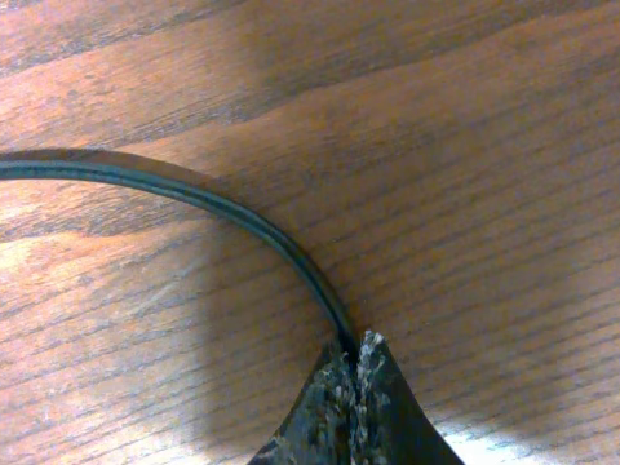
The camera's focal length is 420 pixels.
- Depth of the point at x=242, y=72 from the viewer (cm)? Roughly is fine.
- That's 10 cm.
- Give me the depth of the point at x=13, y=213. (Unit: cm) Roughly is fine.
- The camera is 11 cm from the point at x=13, y=213.
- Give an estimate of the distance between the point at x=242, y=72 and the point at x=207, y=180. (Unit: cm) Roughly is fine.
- Around 3 cm.
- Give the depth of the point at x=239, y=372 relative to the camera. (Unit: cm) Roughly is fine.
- Maybe 10 cm.
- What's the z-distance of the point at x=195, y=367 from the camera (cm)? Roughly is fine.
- Somewhere near 10 cm.
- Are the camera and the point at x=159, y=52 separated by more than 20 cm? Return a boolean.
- false
